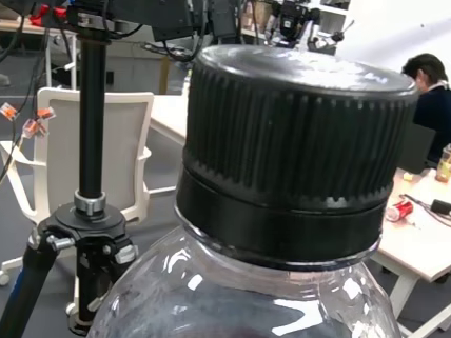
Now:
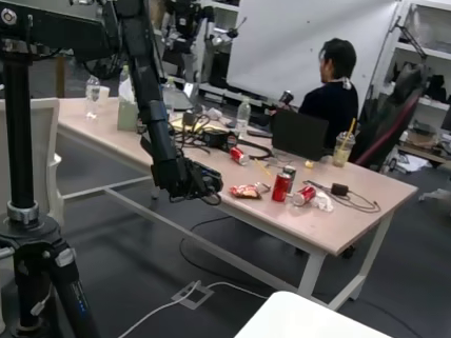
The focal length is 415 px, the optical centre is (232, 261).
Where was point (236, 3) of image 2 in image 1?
[345, 7]
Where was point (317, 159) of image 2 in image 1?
[418, 172]
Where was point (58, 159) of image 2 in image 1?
[148, 153]
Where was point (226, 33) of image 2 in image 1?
[330, 36]
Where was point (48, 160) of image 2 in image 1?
[138, 153]
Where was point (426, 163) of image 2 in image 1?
out of view
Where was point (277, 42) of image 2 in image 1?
[385, 47]
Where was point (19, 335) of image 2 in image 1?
[75, 328]
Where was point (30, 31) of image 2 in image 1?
[107, 4]
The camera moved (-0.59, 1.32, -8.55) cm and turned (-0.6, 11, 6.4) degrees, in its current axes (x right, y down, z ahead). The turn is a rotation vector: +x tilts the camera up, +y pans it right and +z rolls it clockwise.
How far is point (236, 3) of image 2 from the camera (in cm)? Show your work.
In image 1: (345, 7)
Lens distortion: small
Corrected for the turn = (345, 7) rotated by (0.6, -11, -6.4) degrees = (235, 1)
Disparity in y = 1 - 3 = -2 px, too small to triangulate
Depth: about 617.5 cm
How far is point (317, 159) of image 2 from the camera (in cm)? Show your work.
In image 1: (418, 172)
Lens distortion: small
Corrected for the turn = (418, 172) rotated by (0.6, -11, -6.4) degrees = (319, 158)
Disparity in x = 319 - 317 = 2 px, too small to triangulate
Depth: about 212.9 cm
